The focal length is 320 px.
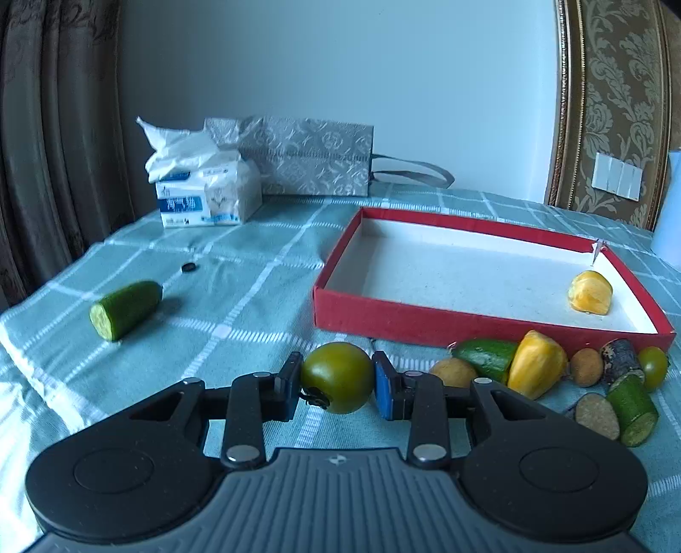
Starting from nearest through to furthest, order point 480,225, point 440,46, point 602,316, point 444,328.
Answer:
point 444,328, point 602,316, point 480,225, point 440,46

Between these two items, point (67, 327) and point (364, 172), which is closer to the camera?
point (67, 327)

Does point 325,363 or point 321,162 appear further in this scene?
point 321,162

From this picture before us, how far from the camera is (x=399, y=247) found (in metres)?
0.336

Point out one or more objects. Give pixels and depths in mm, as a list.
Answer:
- red box [425,323]: 194 mm
- green tomato [338,376]: 125 mm
- grey bag [307,157]: 477 mm
- half cucumber [126,308]: 208 mm
- tissue pack [209,191]: 372 mm

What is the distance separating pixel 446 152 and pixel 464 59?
0.242 meters

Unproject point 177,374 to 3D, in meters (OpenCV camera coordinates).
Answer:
(-0.105, 0.060, 0.184)

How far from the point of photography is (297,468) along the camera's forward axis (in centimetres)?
5.5

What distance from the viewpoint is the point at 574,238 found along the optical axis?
0.308 meters

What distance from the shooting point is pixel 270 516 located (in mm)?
42

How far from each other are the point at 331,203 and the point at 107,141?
0.821 m

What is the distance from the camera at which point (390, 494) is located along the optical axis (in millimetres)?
48

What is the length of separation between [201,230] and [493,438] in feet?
1.318

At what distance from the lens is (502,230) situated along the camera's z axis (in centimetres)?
33.0

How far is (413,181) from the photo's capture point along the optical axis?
0.582 m

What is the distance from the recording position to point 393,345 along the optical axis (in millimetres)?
212

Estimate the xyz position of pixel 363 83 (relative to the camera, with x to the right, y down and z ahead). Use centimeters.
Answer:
(6.2, -47.3, 64.2)

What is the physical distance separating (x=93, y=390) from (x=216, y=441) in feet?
0.346
